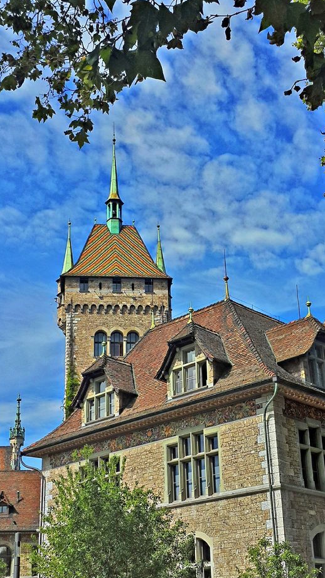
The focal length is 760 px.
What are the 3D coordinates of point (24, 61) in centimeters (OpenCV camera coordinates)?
(-176, -292, 993)

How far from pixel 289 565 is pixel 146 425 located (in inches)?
342

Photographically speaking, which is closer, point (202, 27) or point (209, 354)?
point (202, 27)

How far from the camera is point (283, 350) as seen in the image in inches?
1057

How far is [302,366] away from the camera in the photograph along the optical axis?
25895mm

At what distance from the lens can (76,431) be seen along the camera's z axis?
30.9m

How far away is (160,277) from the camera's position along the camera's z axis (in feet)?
232

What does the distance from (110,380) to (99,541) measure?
1273 cm

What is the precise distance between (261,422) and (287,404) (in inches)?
47.6

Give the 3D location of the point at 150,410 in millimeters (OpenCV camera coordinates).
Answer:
(-418, 4388, 27349)

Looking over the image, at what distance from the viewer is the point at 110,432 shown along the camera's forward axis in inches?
1146

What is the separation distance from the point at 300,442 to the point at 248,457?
7.17 feet

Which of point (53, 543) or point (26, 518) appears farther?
point (26, 518)

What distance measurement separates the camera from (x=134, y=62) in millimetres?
5706

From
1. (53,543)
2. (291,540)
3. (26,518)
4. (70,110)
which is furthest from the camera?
(26,518)

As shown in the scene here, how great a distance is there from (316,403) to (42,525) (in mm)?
15077

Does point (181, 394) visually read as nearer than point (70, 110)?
No

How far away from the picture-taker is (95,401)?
101ft

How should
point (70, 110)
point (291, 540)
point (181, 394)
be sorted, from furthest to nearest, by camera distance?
point (181, 394), point (291, 540), point (70, 110)

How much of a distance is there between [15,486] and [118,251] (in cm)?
2524

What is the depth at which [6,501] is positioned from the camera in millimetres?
53627

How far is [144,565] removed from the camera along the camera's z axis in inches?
711

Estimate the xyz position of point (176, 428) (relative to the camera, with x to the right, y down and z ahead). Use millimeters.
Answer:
(495, 4894, 26622)
